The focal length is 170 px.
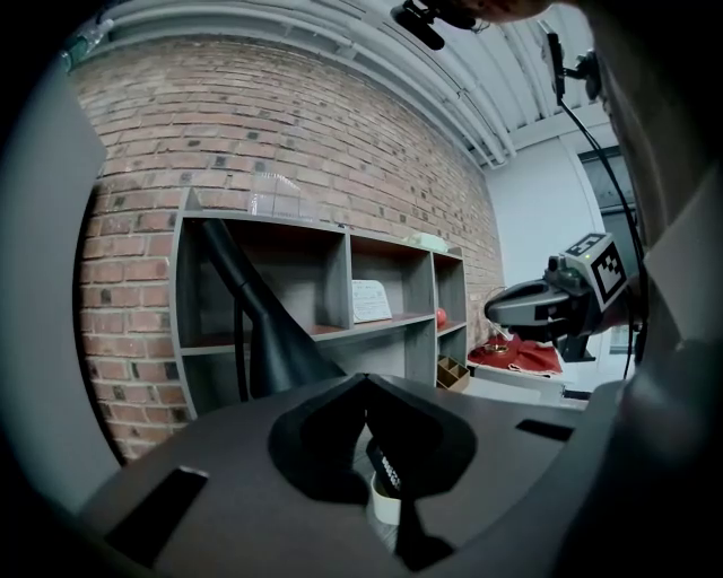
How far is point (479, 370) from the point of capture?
73.6 cm

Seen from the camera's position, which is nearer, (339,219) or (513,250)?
(339,219)

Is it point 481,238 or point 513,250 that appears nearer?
point 481,238

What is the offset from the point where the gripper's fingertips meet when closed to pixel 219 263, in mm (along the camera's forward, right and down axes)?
(78, -197, -89)

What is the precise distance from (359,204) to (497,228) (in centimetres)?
195.6

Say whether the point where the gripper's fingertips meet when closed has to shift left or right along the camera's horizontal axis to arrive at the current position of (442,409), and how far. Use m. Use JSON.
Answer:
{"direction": "right", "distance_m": 0.024}

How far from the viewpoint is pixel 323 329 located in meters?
0.37

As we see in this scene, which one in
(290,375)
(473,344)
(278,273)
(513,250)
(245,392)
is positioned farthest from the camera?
(513,250)

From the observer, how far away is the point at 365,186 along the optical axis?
0.57 metres

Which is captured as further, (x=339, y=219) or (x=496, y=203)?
(x=496, y=203)

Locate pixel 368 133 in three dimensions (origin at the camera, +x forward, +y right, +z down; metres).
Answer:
(0.598, 0.032, -0.695)

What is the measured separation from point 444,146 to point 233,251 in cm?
161.1

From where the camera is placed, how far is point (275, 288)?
38.7cm

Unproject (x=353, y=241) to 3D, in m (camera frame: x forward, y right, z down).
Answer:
(0.399, -0.020, -0.118)

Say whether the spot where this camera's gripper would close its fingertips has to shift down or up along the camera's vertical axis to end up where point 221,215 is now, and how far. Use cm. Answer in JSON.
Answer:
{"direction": "up", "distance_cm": 17.5}

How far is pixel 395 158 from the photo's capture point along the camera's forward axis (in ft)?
2.23

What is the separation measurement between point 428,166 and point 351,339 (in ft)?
3.40

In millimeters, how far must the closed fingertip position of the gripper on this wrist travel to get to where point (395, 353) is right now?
532

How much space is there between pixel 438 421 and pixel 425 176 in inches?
41.64

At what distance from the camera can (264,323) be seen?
19.2 centimetres

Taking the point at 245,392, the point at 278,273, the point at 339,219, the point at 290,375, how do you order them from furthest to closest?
the point at 339,219 > the point at 278,273 > the point at 245,392 > the point at 290,375

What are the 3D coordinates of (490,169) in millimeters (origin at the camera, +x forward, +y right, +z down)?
(1577, 1637, -1526)

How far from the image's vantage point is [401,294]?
622 millimetres

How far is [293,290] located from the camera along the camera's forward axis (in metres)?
0.41

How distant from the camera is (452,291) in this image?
2.314ft

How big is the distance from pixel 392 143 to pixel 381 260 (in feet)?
2.07

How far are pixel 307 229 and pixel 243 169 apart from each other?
0.30 meters
